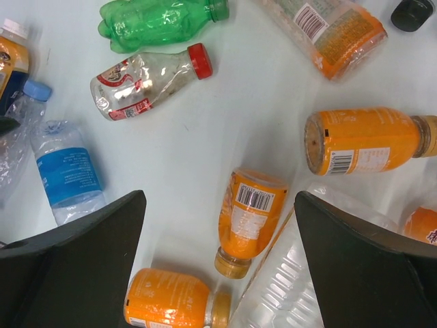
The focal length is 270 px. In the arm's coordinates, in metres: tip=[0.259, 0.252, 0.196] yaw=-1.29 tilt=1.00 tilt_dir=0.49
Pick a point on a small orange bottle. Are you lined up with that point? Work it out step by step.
Small orange bottle: pixel (249, 215)
Spot straight below the gripper: (259, 191)
Offset right in the picture ≈ -0.011 m
Offset up in the picture ≈ -0.023 m
Picture right, in the arm's axes = (cos(yaw), sin(yaw)) = (cos(-1.29), sin(-1.29)) = (0.277, -0.961)
Picture up, in the arm's axes = (-sin(yaw), cos(yaw)) = (0.961, 0.277)
Move = offset right × picture right + offset up × picture up = -0.011 × (0.277, -0.961) + (-0.023) × (0.961, 0.277) = (-0.025, 0.004) m
Target = tip + move = (0.259, 0.252) + (-0.025, 0.004) = (0.234, 0.256) m
Distance to move = √((-0.025)² + 0.004²) = 0.025 m
Lined up (within 0.02 m)? 0.025 ≥ 0.02, so no
